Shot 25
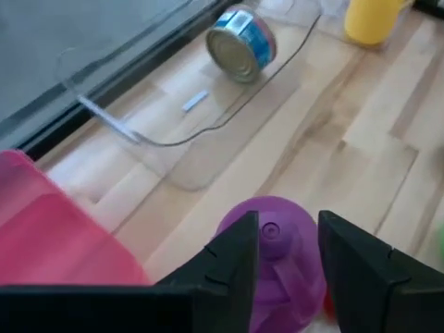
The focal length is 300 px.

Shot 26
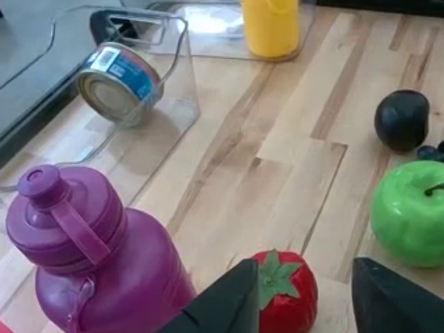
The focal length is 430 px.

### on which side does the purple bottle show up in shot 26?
Left.

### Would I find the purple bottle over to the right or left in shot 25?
Right.

